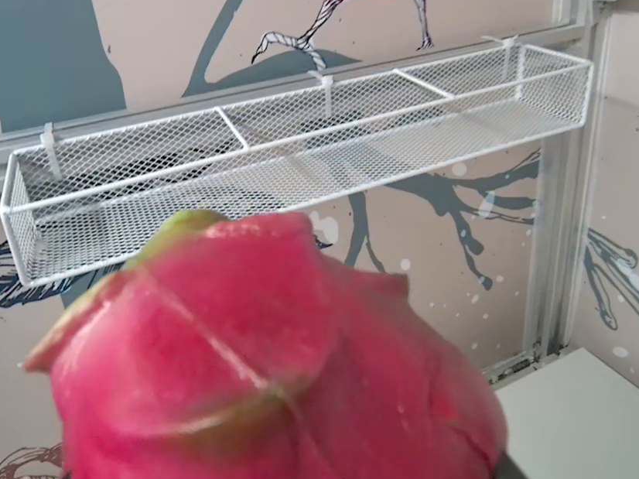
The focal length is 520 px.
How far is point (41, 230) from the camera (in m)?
0.35
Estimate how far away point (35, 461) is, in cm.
47.0
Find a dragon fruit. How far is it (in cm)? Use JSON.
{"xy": [284, 431], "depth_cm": 6.7}
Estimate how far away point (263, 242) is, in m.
0.09
